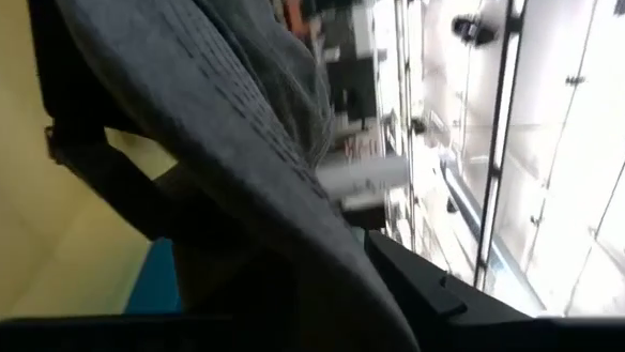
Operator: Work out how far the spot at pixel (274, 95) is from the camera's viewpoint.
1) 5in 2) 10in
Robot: 1)
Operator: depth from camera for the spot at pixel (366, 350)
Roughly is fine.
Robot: 3in.
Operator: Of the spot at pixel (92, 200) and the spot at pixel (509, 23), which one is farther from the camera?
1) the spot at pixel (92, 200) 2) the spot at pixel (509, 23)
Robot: 2)
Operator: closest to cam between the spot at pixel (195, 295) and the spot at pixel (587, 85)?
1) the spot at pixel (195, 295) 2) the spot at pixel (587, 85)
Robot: 1)
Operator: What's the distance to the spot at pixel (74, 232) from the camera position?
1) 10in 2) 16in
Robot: 1)
